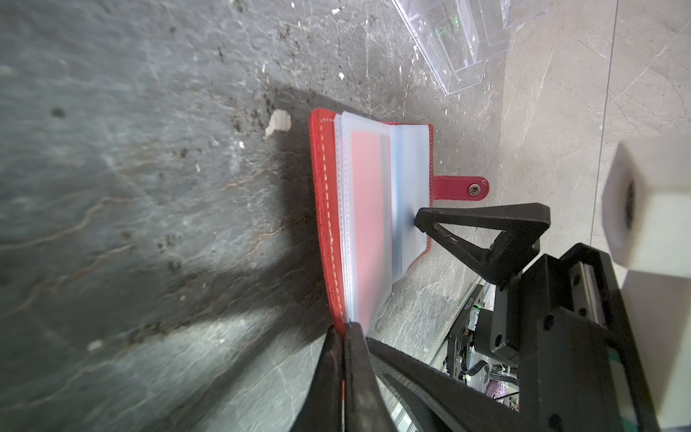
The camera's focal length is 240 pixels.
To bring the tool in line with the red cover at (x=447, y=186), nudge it right.
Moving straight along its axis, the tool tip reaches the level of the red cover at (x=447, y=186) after 122 millimeters.
